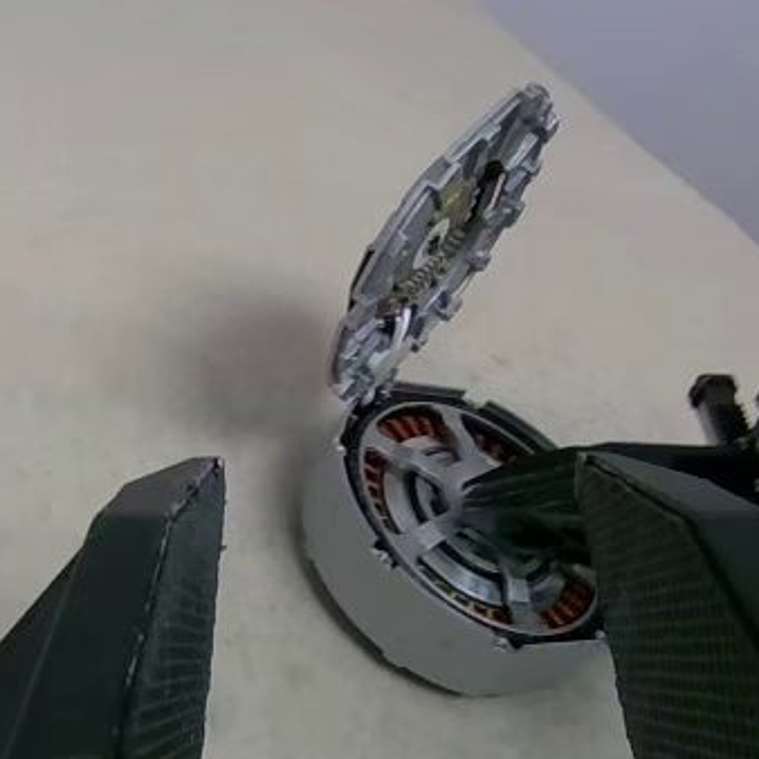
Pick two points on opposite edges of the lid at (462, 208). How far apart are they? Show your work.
Actual span ≈ 8.9 cm
Opposite edges: (333, 390), (547, 90)
Apparent span = √((547 - 333)² + (390 - 90)²) = 369 px
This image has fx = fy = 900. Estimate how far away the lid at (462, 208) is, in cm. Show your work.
Distance = focal length · actual span / apparent span = 900 · 8.9 / 369 = 21.7 cm
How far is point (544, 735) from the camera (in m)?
0.241
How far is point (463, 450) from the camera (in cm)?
27.6
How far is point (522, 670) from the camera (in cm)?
23.0
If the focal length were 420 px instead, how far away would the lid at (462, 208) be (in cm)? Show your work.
Distance = focal length · actual span / apparent span = 420 · 8.9 / 369 = 10.1 cm
